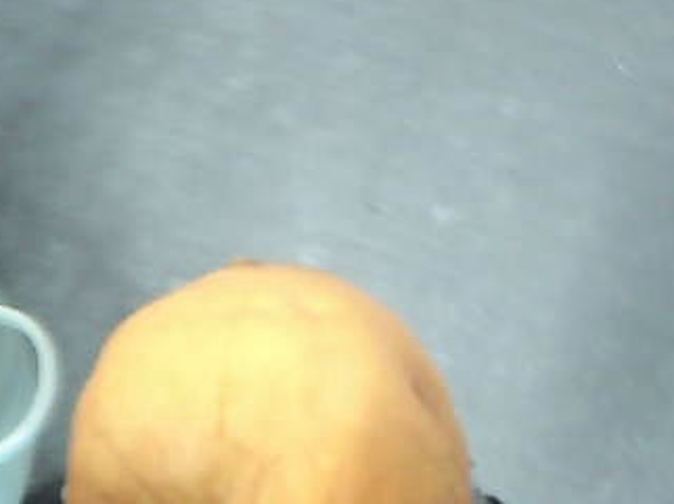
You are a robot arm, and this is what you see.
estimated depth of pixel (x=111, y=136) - 56.7 centimetres
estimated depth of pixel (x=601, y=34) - 60.8 centimetres
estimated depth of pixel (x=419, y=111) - 58.1 centimetres
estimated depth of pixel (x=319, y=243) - 54.2 centimetres
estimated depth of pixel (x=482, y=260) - 54.0 centimetres
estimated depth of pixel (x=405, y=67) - 59.4 centimetres
